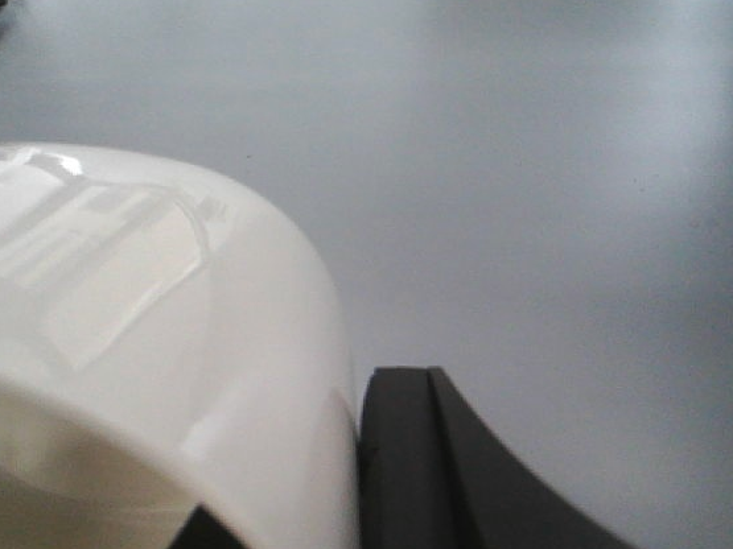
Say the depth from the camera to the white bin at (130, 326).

0.09 meters.

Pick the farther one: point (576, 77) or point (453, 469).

Point (576, 77).

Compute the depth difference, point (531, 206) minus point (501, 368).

0.22 meters.

